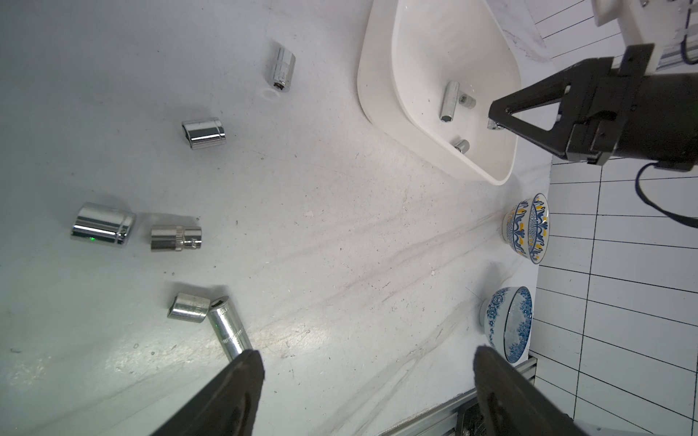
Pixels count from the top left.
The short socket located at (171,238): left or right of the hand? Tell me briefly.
Left, no doubt.
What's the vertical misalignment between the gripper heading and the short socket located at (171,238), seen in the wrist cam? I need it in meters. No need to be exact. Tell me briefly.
Roughly 0.01 m up.
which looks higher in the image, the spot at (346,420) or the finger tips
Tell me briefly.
In the image, the finger tips appear higher than the spot at (346,420).
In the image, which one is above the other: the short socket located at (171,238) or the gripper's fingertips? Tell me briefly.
In the image, the short socket located at (171,238) is above the gripper's fingertips.
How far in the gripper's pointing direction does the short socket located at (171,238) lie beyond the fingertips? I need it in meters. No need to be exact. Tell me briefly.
Close to 0.07 m.
